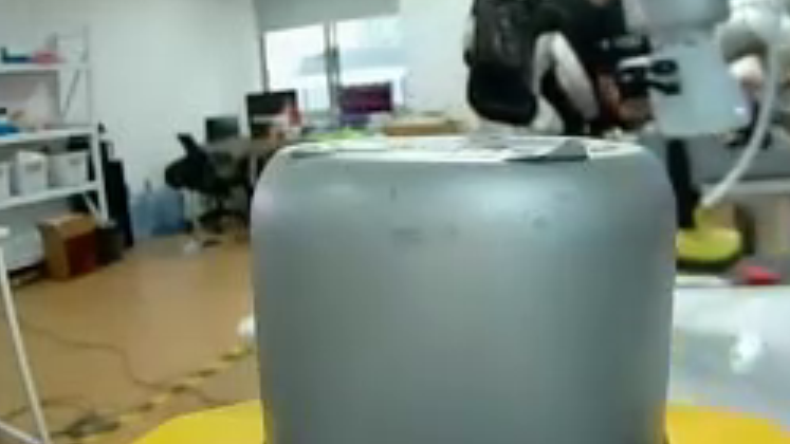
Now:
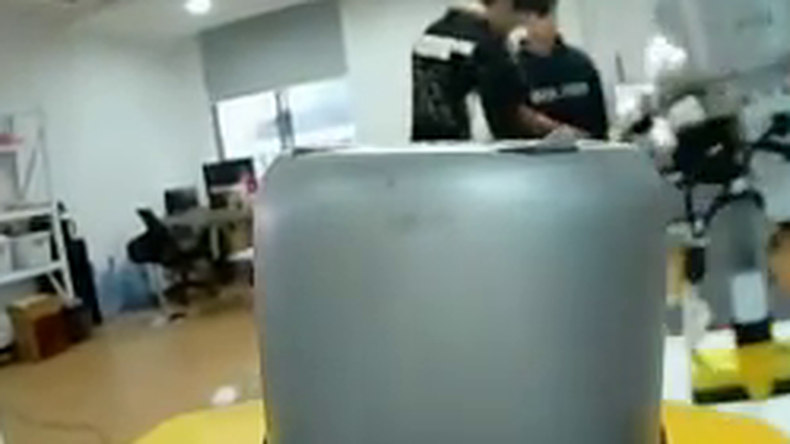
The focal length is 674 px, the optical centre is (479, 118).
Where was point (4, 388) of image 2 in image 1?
[31, 306]
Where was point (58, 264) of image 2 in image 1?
[94, 185]
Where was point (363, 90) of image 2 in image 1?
[415, 31]
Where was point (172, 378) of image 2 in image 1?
[200, 305]
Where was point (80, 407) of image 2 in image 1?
[106, 328]
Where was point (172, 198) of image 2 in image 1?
[213, 125]
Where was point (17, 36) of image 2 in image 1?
out of view
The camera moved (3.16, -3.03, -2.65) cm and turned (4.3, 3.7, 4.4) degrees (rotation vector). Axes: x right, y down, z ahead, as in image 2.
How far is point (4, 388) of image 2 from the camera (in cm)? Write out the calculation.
Same point in image 1: (31, 306)
Lens distortion: too large to triangulate
Depth by eye: about 287.3 cm
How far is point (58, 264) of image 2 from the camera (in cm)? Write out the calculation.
Same point in image 1: (94, 185)
Lens distortion: too large to triangulate
Depth by eye: about 409.8 cm
